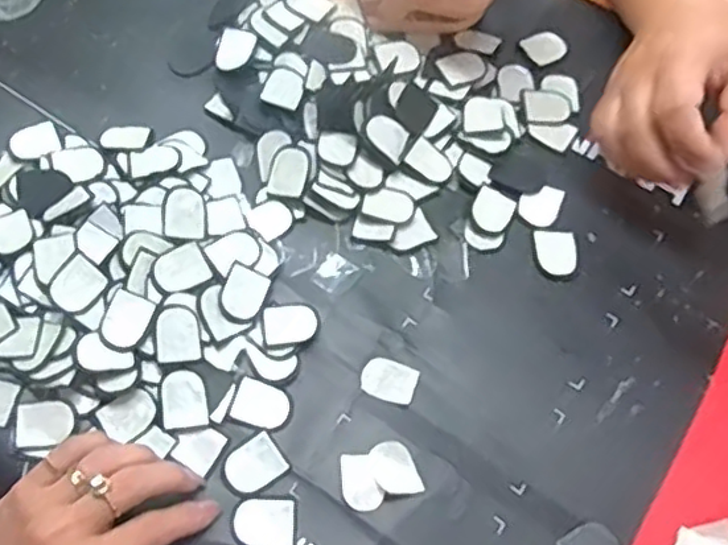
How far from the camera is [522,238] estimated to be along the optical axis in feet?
1.551

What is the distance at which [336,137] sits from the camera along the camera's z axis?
0.467 meters

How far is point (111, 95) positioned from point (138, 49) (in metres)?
0.043

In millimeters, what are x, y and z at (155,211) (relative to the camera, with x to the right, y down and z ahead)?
(-124, -36, 425)

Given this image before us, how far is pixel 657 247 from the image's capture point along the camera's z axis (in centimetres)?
48.6

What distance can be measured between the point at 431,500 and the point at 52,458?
19.6 centimetres

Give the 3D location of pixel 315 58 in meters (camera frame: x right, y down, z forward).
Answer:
(-0.033, -0.140, 0.483)

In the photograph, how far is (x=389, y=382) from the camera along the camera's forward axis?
0.422 meters

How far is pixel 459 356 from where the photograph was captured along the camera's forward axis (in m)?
0.435

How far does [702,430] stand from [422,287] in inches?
6.65

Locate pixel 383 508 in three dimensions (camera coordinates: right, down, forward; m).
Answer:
(0.009, 0.124, 0.391)

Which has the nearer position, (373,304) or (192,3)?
(373,304)

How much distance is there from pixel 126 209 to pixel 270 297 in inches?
3.99

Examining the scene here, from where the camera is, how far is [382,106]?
1.560 ft

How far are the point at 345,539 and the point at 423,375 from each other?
3.95 inches

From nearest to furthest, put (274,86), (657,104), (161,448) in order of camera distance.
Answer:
(161,448) < (657,104) < (274,86)

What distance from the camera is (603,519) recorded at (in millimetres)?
408

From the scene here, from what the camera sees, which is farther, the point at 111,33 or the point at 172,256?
the point at 111,33

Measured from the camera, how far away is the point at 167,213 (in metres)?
0.424

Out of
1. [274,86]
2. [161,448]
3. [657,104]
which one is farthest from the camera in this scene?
[274,86]

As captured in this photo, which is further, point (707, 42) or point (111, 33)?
point (111, 33)

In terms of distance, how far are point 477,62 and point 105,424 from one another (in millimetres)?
342

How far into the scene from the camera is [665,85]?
0.427m
